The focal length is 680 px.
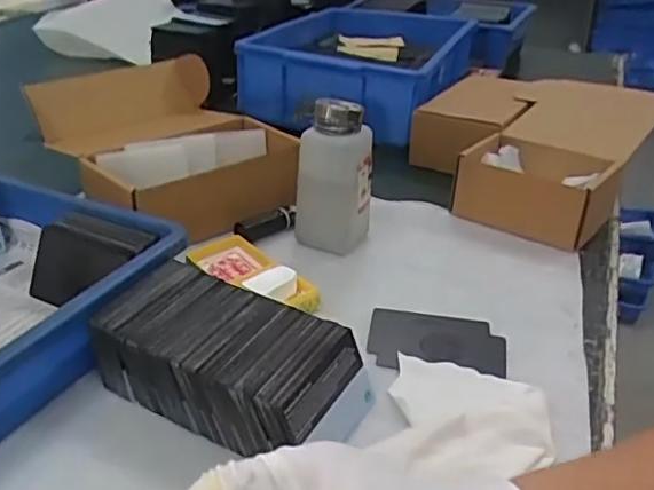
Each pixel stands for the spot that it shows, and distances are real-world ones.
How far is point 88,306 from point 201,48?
56.5 centimetres

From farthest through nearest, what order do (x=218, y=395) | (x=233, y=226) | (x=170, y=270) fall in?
(x=233, y=226)
(x=170, y=270)
(x=218, y=395)

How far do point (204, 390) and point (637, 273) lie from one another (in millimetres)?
1616

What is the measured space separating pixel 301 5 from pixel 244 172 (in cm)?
57.6

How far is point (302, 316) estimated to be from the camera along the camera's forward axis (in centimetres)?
42.1

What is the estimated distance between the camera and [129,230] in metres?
0.489

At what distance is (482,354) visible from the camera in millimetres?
470

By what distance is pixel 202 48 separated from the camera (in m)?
0.881

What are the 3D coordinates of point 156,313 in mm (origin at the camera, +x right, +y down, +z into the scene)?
(-105, 42, 415)

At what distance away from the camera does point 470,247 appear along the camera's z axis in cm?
58.8

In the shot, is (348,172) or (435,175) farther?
(435,175)

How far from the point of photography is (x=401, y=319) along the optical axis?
0.505 metres

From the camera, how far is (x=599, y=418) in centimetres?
43.1

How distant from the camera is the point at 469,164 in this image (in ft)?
2.086

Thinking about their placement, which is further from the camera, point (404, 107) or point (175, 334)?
point (404, 107)

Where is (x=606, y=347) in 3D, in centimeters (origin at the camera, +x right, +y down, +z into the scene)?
(19.7, 7.3, 49.3)

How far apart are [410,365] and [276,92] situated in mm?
463

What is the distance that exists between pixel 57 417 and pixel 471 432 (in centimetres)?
24.5

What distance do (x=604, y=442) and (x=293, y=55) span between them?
522mm

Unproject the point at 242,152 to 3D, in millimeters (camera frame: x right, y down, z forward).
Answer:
(-82, -89, 651)

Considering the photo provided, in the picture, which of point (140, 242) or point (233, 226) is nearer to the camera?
point (140, 242)

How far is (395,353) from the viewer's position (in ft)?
1.518

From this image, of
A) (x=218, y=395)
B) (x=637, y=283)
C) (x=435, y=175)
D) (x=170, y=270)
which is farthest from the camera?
(x=637, y=283)
